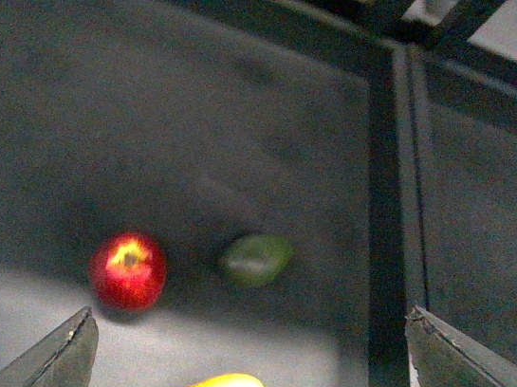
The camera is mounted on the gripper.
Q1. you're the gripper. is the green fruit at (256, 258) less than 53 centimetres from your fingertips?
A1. yes

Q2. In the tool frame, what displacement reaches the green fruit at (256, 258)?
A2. 3.5 centimetres right, 14.9 centimetres down, 24.8 centimetres forward

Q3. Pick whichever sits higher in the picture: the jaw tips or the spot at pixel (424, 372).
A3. the jaw tips

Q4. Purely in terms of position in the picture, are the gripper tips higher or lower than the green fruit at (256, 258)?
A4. lower

